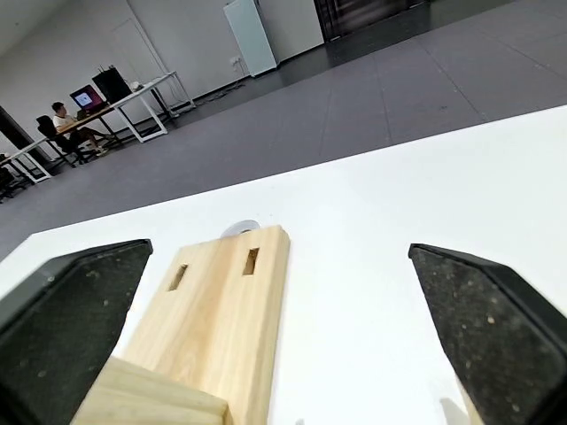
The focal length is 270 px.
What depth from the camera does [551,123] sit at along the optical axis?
277 millimetres

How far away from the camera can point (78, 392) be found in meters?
0.062

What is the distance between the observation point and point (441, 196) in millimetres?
262

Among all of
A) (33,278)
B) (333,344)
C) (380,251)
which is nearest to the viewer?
(33,278)

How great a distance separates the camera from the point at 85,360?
0.212ft

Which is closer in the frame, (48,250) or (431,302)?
(431,302)

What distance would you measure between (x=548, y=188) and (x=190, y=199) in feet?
1.529

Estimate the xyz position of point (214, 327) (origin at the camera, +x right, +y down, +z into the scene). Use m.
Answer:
(-0.057, 0.083, 0.228)

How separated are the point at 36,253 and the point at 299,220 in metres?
0.605

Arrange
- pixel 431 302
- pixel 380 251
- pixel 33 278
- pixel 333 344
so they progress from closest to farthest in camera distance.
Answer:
pixel 33 278
pixel 431 302
pixel 333 344
pixel 380 251

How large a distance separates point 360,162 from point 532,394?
33.6 cm

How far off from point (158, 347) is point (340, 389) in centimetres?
16.1

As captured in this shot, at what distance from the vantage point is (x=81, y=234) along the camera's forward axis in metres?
0.557

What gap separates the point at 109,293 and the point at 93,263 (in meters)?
0.011

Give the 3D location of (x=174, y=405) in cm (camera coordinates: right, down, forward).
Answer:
(-5.8, 9.4, 14.3)

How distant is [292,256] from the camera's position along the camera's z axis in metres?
0.281

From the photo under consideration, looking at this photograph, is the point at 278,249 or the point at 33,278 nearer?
the point at 33,278

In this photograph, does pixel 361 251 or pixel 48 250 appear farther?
pixel 48 250

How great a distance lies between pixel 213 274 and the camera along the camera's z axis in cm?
27.7

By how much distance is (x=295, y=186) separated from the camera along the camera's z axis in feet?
1.237

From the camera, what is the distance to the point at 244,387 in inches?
7.19

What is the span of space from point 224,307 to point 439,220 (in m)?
0.209

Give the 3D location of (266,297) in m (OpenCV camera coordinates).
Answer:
(-0.014, 0.059, 0.230)
